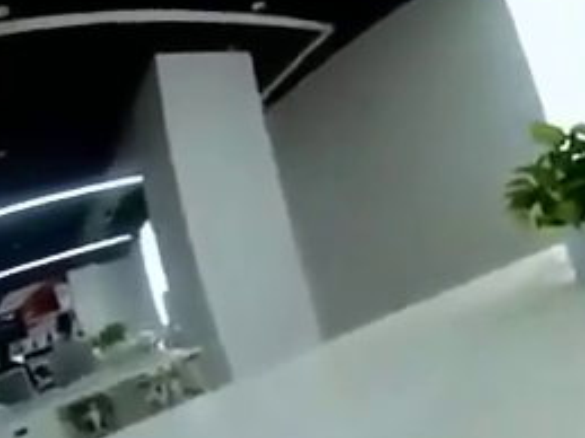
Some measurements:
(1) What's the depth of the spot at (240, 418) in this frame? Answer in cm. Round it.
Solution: It's 67 centimeters away.
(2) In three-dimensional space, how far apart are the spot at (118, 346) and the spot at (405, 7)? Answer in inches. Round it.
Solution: Close to 149 inches.
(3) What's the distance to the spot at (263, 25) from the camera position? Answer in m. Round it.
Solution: Looks like 2.97 meters.
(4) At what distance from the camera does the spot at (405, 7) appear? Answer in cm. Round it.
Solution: Somewhere near 282 centimeters.
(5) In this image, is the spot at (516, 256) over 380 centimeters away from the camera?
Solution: Nope.
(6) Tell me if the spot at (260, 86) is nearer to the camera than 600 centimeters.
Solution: Yep.
